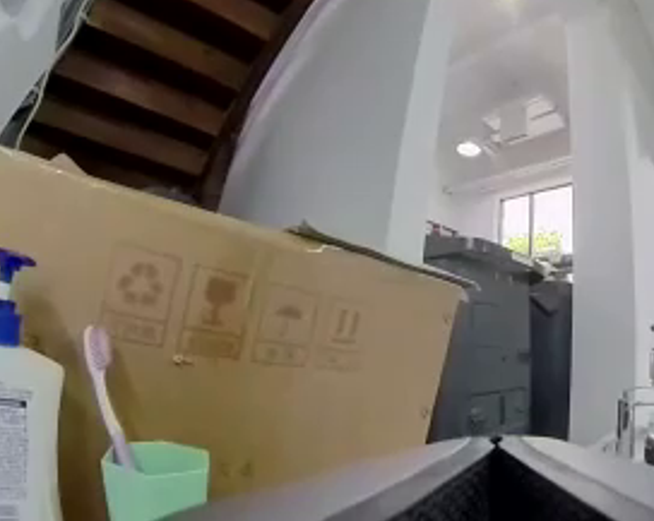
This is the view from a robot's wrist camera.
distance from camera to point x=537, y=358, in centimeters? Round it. 129 centimeters.
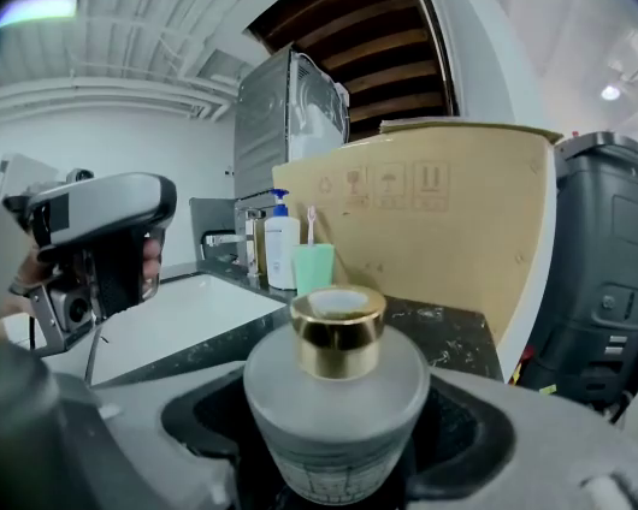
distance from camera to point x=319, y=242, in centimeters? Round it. 38 centimeters.
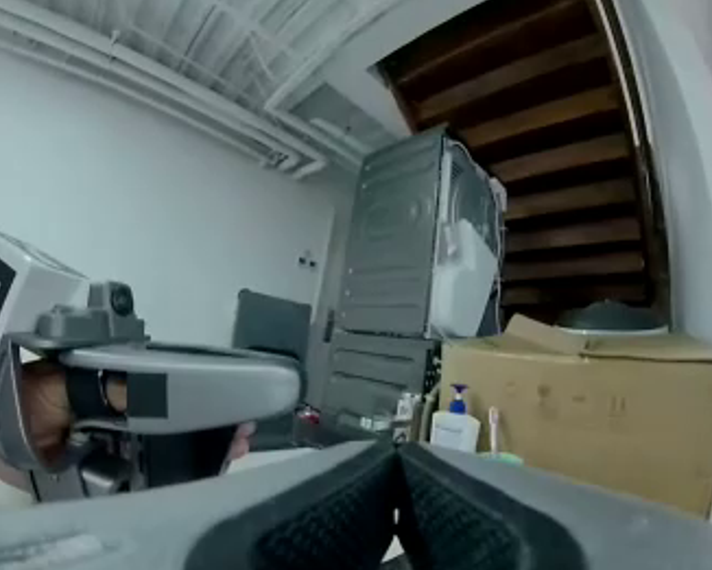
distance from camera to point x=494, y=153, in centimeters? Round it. 200 centimeters.
